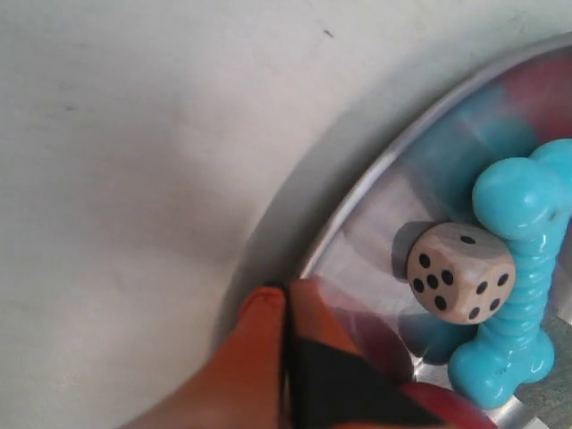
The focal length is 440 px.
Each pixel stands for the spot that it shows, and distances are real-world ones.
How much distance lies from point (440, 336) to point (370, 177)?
10.3cm

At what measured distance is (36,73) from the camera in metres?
0.097

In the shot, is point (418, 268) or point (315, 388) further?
point (418, 268)

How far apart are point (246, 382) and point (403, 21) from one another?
11.7cm

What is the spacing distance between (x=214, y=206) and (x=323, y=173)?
40 millimetres

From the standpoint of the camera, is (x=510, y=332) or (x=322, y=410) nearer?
(x=322, y=410)

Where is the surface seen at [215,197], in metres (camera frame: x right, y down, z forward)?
(-0.021, 0.001, 0.132)

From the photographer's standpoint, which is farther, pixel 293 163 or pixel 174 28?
pixel 293 163

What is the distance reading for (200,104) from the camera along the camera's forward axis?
11.8cm

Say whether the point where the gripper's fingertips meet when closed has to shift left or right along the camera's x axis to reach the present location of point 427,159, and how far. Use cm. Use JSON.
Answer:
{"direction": "right", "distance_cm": 4.8}

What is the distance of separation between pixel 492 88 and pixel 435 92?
0.018m

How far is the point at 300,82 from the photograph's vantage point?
130 mm

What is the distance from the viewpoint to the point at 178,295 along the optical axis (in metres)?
0.139

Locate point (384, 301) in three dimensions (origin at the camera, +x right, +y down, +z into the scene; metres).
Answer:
(0.040, 0.042, 0.176)

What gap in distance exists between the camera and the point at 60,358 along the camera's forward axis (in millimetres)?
128

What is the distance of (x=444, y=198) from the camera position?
0.548ft

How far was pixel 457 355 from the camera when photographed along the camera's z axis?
20.4 centimetres

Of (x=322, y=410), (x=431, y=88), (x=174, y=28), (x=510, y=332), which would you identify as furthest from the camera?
(x=510, y=332)

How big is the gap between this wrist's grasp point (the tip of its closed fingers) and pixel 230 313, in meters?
0.040

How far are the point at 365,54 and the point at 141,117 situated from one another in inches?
2.79

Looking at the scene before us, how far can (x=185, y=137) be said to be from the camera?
12.0cm

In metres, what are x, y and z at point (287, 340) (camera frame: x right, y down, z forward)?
(0.001, 0.033, 0.101)

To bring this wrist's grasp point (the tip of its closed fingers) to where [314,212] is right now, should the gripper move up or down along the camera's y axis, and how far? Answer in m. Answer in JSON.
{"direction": "up", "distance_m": 0.026}

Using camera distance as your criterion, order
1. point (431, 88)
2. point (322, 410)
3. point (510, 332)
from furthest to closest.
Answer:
point (510, 332)
point (431, 88)
point (322, 410)

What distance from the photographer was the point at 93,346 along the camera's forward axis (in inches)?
5.18

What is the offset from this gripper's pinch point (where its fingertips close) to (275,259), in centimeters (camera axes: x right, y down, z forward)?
(-0.5, -0.9, 3.3)

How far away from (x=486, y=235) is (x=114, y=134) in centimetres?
13.6
